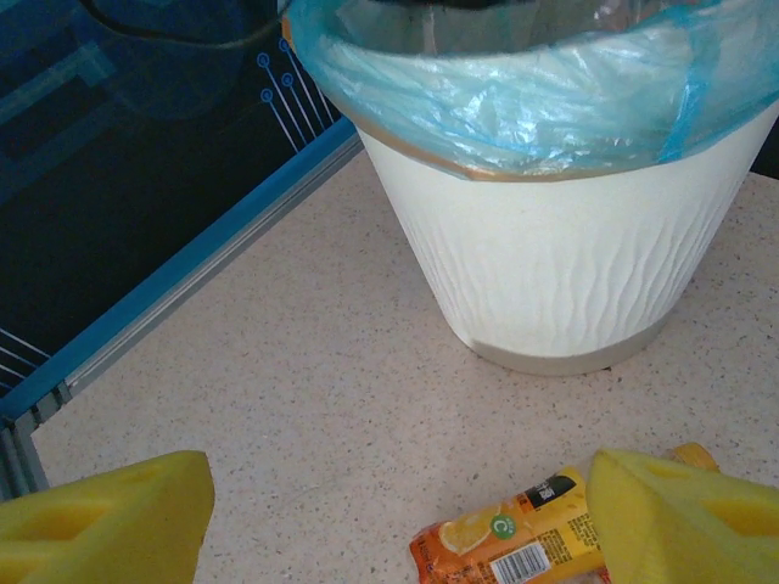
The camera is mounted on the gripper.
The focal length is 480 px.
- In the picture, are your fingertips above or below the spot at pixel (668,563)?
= above
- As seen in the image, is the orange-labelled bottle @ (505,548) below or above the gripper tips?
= below
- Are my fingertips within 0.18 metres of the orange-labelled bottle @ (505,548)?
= no
